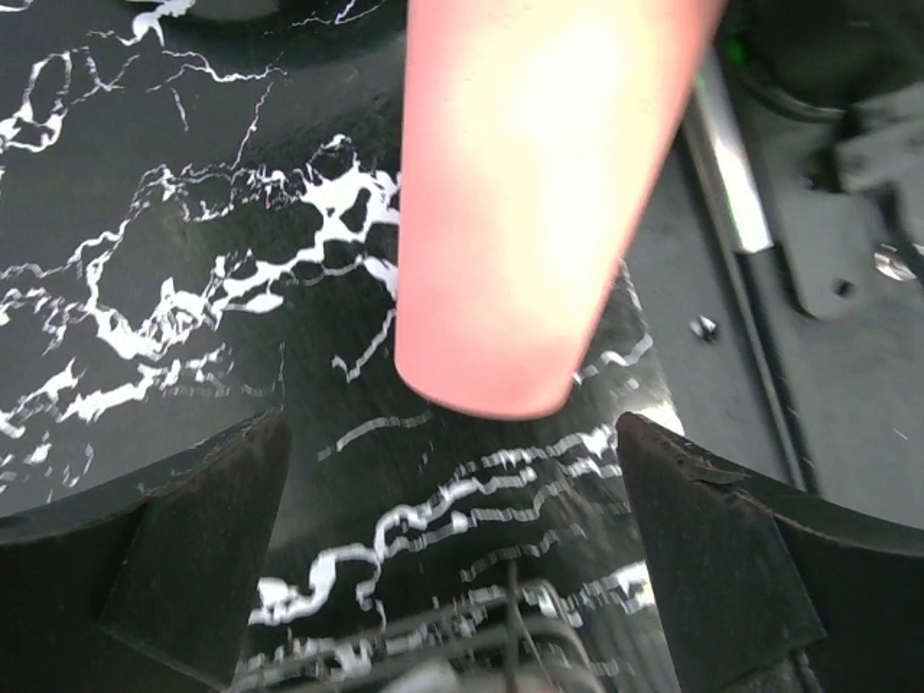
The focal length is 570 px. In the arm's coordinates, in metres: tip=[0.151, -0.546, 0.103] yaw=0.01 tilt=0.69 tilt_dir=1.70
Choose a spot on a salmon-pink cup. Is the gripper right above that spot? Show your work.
Salmon-pink cup: pixel (527, 202)
Spot straight below the gripper: (464, 403)
Gap right in the image ≈ 0.017 m
Gap up in the image ≈ 0.058 m
Image right, in the arm's axes = (cos(yaw), sin(yaw)) = (cos(0.01), sin(0.01)) = (1.000, 0.010)
Image up, in the arm's axes = (-sin(yaw), cos(yaw)) = (-0.010, 1.000)
Move = gap right × image right + gap up × image up = 0.017 × (1.000, 0.010) + 0.058 × (-0.010, 1.000) = (0.016, 0.058) m
New position = tip + move = (0.151, -0.546) + (0.016, 0.058) = (0.167, -0.488) m
Length of the move = √(0.016² + 0.058²) = 0.060 m
Lined up (within 0.02 m)? 0.060 ≥ 0.02, so no
